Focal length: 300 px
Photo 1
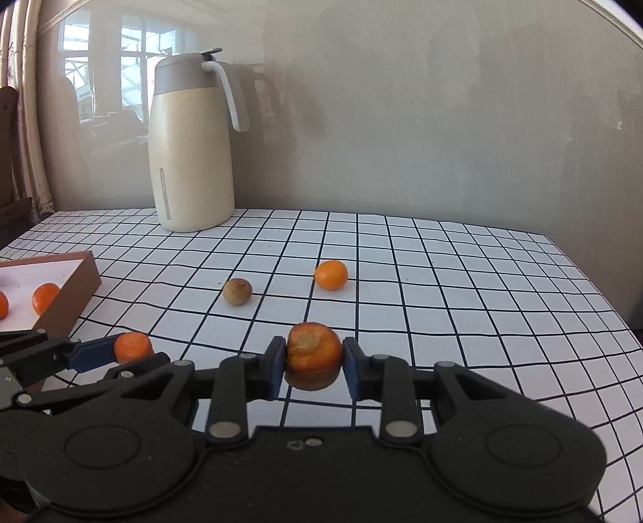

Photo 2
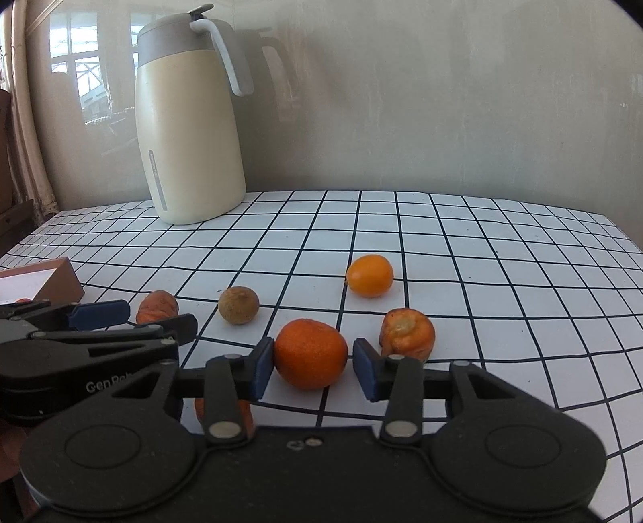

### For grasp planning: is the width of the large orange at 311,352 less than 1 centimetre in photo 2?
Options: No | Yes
No

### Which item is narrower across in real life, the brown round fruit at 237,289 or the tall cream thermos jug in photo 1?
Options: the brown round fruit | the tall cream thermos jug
the brown round fruit

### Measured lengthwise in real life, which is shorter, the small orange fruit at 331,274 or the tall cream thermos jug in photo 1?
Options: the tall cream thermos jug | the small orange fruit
the small orange fruit

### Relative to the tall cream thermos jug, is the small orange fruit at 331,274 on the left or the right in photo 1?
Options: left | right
right

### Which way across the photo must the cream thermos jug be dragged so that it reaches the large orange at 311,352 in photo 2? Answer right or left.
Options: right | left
right

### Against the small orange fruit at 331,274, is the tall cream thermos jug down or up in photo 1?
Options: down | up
up

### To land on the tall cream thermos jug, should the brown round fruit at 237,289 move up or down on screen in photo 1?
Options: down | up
up

